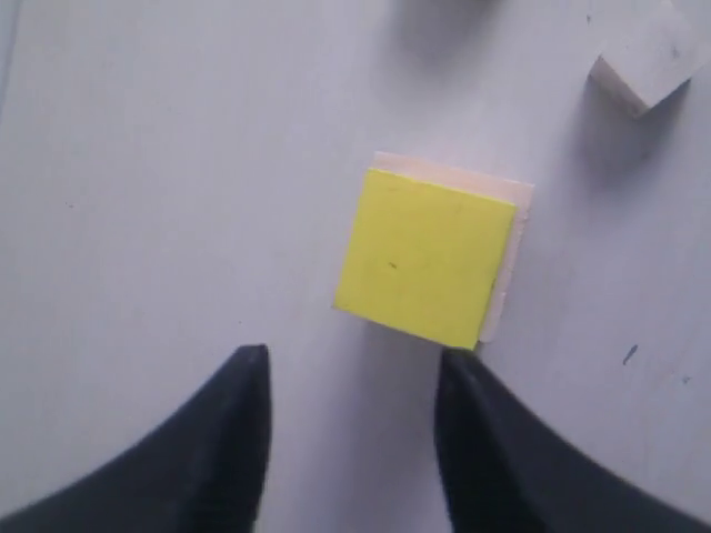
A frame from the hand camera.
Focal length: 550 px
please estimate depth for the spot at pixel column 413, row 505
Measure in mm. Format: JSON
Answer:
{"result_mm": 355}
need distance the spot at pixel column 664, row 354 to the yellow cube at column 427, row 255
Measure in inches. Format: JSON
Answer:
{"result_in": 7.6}
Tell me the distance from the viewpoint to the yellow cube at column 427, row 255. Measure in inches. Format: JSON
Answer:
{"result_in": 8.3}
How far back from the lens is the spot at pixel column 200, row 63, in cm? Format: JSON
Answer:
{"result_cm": 38.2}
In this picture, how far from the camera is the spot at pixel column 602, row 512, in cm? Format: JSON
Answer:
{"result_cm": 6.3}
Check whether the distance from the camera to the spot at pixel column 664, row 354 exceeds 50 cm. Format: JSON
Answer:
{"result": false}
